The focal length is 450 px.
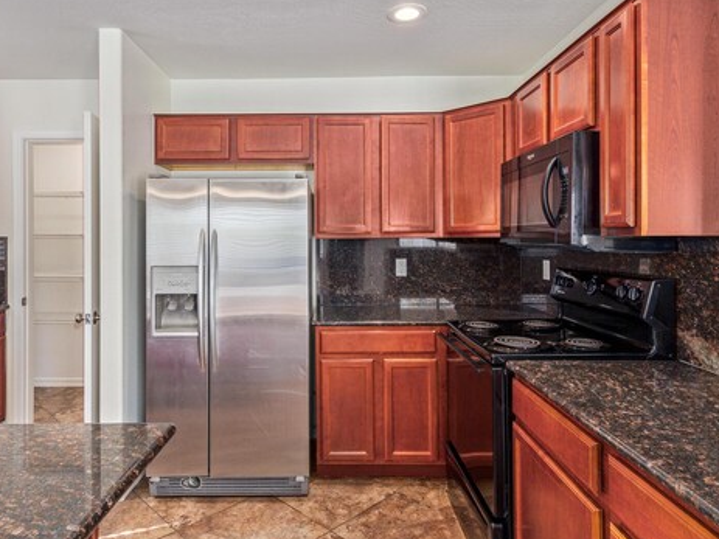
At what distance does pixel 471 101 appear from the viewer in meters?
3.09

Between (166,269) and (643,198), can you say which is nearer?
(643,198)

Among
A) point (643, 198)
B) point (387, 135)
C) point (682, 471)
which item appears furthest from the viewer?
point (387, 135)

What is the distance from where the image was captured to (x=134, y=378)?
244cm

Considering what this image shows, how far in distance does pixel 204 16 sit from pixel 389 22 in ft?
3.03

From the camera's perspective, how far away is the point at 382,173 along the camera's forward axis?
2.76 m

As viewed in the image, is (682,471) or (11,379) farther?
(11,379)

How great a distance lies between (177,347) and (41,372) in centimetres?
281

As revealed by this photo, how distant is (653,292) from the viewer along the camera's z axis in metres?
1.76

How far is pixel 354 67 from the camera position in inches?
111

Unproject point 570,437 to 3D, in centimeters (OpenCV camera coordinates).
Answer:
(59, 47, 134)

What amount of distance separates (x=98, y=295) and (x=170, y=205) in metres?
0.60

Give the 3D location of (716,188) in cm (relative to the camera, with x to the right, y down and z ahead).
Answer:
(114, -26, 150)

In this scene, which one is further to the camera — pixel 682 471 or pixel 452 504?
pixel 452 504

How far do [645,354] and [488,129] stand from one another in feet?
4.78

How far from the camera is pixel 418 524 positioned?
225 cm

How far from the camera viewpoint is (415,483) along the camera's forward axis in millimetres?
2604

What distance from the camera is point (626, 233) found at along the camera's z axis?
155 centimetres

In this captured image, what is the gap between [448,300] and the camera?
3.13 m

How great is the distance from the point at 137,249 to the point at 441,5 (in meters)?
2.05

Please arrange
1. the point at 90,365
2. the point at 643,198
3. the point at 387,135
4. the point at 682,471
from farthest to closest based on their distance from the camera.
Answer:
1. the point at 387,135
2. the point at 90,365
3. the point at 643,198
4. the point at 682,471

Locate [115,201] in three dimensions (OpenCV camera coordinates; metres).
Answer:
(-1.28, -0.36, 2.27)

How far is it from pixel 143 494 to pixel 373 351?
1469 mm
